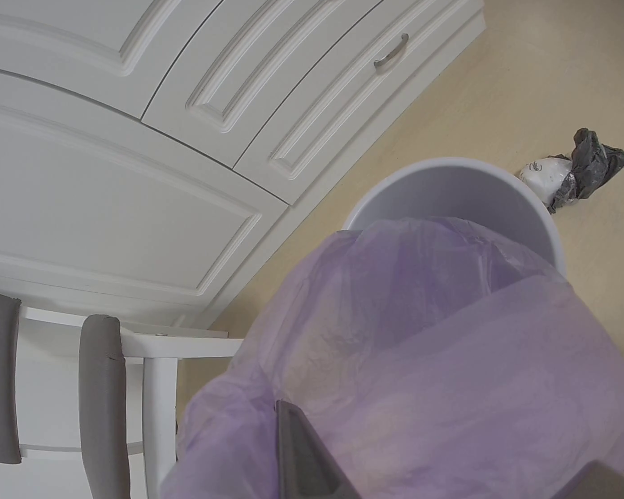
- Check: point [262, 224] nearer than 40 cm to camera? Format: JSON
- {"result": false}
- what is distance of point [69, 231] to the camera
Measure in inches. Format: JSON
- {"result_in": 11.3}
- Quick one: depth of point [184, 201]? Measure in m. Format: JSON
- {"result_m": 0.406}
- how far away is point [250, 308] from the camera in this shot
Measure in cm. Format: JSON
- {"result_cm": 66.4}
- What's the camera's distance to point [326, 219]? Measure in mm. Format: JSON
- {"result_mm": 599}
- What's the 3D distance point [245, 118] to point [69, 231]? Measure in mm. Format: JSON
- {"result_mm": 386}
